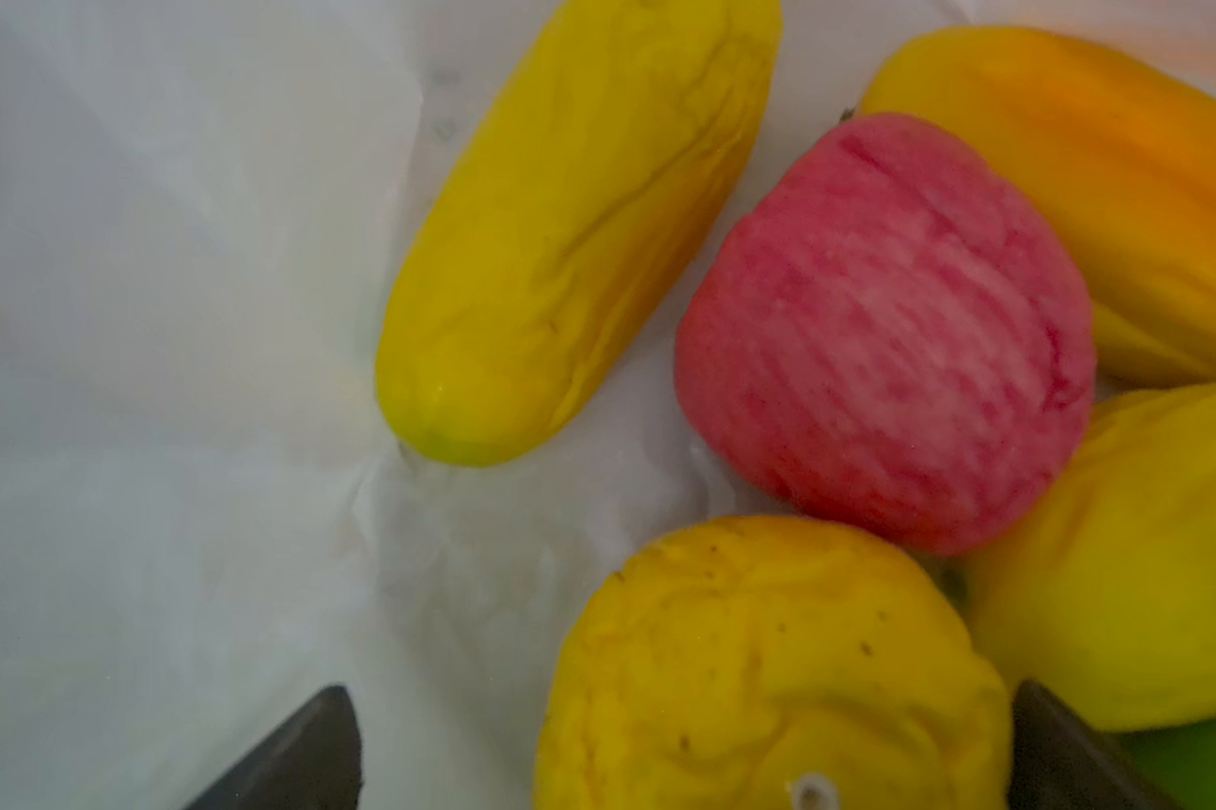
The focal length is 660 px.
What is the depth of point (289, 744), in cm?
7.9
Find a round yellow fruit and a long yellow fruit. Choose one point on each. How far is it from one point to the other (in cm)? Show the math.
Round yellow fruit: pixel (774, 701), depth ~ 7.3 cm
Long yellow fruit: pixel (582, 183), depth ~ 10.8 cm
Difference across the image ~ 6.7 cm
Depth difference = 10.8 - 7.3 = 3.5 cm
Distance = sqrt(difference across the image**2 + depth difference**2) = sqrt(6.7**2 + 3.5**2) = 7.6 cm
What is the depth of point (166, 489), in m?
0.13
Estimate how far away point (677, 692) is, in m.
0.07
